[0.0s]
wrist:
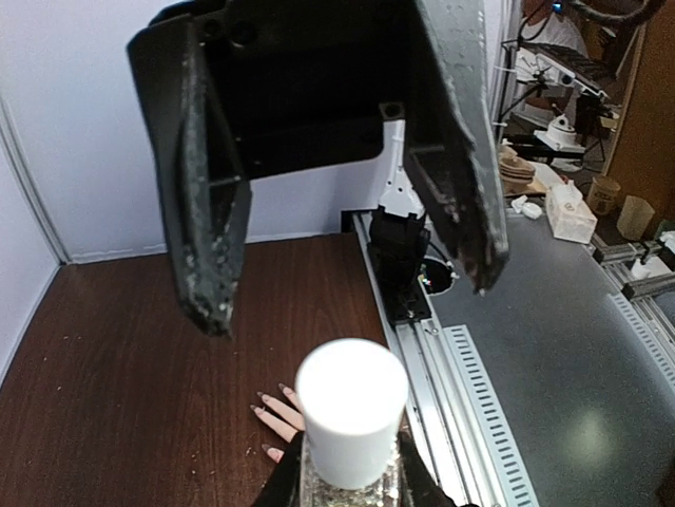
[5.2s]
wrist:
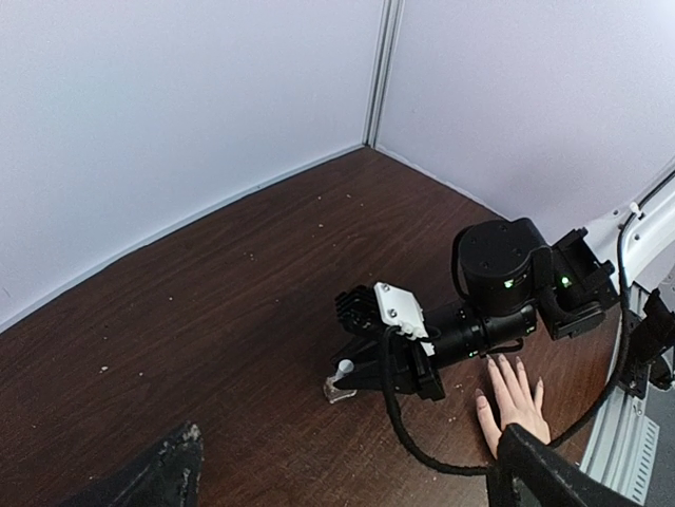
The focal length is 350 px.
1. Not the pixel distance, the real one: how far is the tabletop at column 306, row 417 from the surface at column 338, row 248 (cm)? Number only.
28.8
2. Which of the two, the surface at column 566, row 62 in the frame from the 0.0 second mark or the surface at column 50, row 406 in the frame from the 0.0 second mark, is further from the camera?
surface at column 566, row 62 in the frame from the 0.0 second mark
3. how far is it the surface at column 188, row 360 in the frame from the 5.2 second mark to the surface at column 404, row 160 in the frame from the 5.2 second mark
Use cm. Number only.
68.0
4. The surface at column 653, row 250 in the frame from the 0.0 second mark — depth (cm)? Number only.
64.2
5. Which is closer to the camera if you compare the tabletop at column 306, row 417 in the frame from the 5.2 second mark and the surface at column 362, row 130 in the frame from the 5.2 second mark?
tabletop at column 306, row 417 in the frame from the 5.2 second mark
